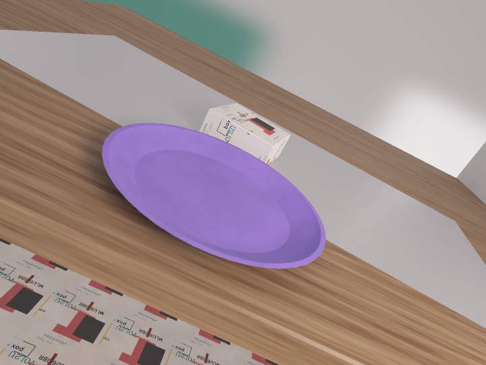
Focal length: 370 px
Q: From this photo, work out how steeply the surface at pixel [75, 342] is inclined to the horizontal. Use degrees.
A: 0
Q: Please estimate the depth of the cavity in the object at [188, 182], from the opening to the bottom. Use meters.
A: 0.013
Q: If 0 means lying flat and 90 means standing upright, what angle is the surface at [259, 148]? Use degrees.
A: 90
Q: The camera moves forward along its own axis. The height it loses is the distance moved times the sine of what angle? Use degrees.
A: 24
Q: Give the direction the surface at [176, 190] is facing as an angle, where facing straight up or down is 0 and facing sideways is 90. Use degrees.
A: 0
